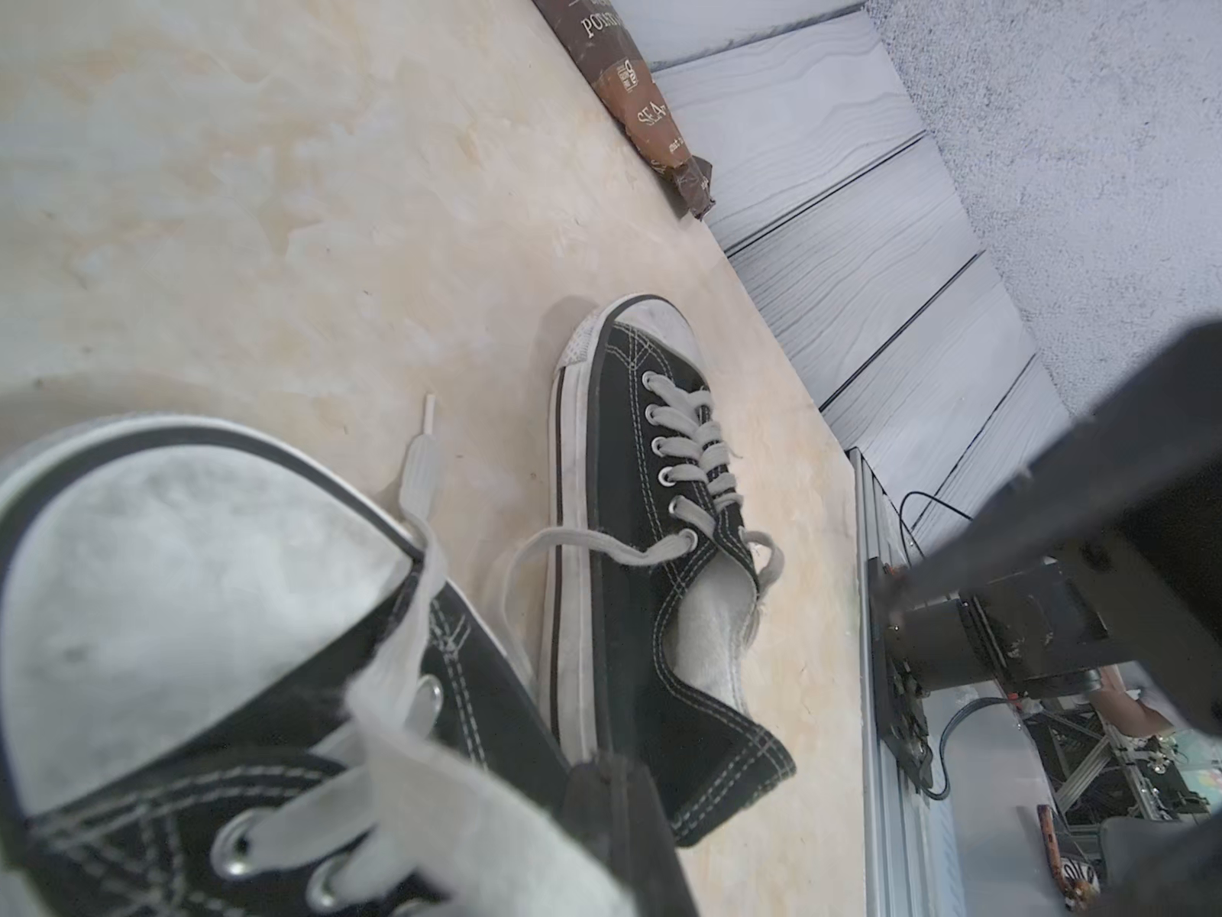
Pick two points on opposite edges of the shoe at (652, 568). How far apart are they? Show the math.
Physical size ≈ 21.0 cm
Edge pixels: (619, 301), (687, 845)
Size in the image = √((687 - 619)² + (845 - 301)²) = 548 px
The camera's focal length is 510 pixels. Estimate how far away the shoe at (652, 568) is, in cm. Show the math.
Distance = focal length · physical size / size in the image = 510 · 21.0 / 548 = 19.5 cm
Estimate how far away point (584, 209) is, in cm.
34.5
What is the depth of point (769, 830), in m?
0.237
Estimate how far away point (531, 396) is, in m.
0.230
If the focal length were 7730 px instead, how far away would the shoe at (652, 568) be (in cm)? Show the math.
Distance = focal length · physical size / size in the image = 7730 · 21.0 / 548 = 296.2 cm
